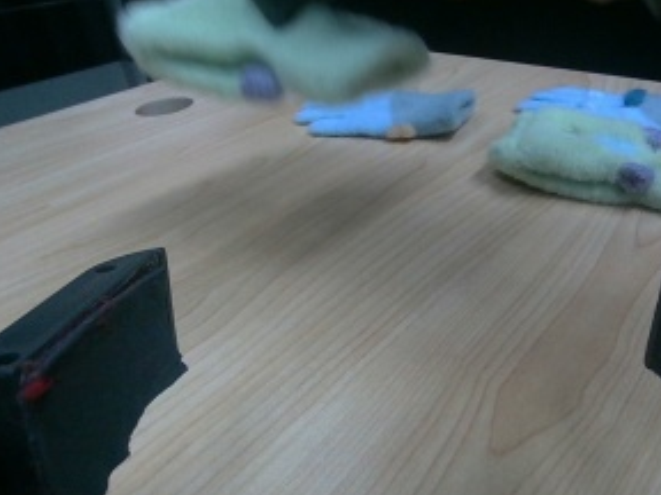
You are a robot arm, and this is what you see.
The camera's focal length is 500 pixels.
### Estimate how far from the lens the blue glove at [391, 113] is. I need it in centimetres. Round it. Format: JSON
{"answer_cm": 35}

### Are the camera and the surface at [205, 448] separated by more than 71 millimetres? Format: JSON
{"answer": true}

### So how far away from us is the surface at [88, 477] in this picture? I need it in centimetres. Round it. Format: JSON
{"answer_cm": 7}

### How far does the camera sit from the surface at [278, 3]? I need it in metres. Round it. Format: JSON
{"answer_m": 0.18}

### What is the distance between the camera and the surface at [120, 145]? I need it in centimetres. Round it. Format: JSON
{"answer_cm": 38}

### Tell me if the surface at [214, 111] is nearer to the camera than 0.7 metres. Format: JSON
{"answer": true}

